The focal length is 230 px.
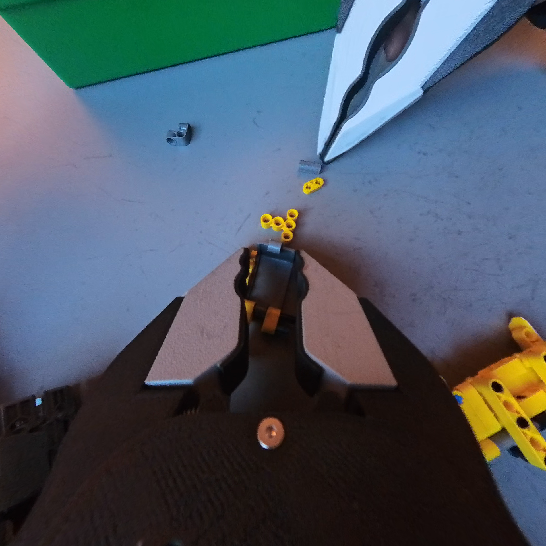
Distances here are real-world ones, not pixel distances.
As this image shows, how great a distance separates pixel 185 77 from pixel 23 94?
126mm

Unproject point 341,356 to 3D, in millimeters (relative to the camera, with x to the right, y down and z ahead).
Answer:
(21, 26, 71)

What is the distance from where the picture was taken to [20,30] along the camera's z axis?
14.0 cm

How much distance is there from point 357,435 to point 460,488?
2.1 centimetres

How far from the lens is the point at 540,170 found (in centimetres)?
17.4

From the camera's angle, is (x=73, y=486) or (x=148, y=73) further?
(x=148, y=73)

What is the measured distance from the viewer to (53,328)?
0.140 metres

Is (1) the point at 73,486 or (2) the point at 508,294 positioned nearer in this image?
(1) the point at 73,486

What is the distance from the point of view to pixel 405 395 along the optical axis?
6.1 cm

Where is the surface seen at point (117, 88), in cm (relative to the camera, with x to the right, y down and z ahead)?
(-12.5, -14.7, 18.3)

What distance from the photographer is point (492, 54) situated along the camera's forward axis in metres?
0.201

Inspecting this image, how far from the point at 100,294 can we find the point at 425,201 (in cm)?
23.1

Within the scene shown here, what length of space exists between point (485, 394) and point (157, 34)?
30.1 centimetres

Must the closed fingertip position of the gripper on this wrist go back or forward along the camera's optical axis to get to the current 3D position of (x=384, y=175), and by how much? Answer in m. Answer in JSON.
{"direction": "forward", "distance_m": 0.019}

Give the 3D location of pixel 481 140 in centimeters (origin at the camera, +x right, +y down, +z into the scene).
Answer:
(16.4, -10.4, 18.0)

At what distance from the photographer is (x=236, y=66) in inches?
7.55

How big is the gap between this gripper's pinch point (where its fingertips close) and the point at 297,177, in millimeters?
61

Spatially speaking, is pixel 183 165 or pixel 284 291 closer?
pixel 284 291

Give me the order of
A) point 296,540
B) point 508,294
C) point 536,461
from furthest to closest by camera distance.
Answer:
point 508,294 > point 536,461 > point 296,540

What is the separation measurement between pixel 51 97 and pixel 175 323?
0.756 feet

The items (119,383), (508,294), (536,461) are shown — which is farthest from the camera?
(508,294)

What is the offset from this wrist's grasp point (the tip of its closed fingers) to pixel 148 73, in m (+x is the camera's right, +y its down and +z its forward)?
(-0.101, -0.148, 0.035)

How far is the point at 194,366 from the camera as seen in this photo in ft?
0.222

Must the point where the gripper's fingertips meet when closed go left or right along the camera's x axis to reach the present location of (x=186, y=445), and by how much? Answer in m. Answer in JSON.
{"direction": "left", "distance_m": 0.018}

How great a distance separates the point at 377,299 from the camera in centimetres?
15.0

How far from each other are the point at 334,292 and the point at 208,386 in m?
0.059

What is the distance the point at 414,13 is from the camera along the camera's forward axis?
133mm
